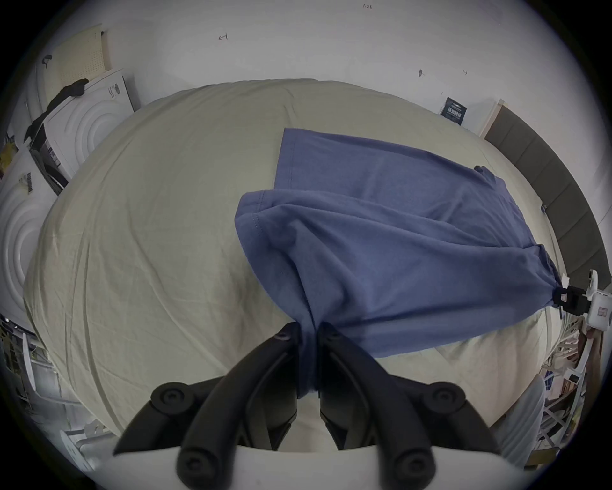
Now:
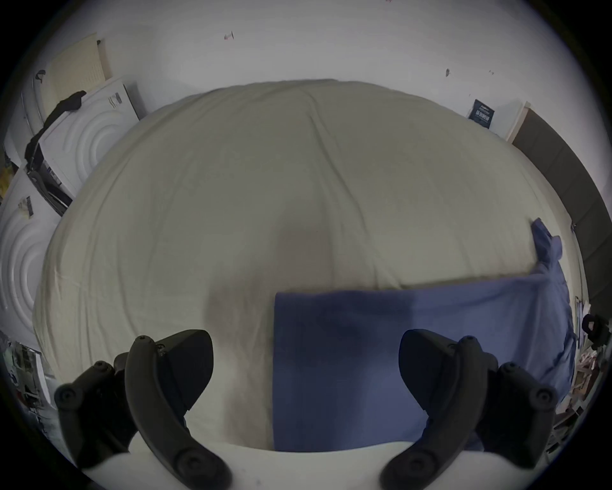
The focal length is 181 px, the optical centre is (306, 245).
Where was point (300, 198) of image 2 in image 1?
[275, 153]
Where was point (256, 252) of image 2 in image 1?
[243, 181]
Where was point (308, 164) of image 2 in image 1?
[283, 135]
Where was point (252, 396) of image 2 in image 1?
[229, 272]
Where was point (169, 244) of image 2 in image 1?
[176, 184]
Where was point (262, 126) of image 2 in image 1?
[250, 113]
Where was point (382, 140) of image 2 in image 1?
[342, 123]
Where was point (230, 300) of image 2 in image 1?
[222, 207]
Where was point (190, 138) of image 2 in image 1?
[190, 122]
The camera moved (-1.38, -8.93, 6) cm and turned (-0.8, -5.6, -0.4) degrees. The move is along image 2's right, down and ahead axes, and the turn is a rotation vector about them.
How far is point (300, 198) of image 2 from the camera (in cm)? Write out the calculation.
Same point in image 1: (275, 153)
Lens distortion: too large to triangulate
Depth by eye ≈ 18.1 cm
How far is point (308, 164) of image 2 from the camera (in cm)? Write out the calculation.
Same point in image 1: (283, 135)
Lens distortion: too large to triangulate
Depth by eye ≈ 20.8 cm
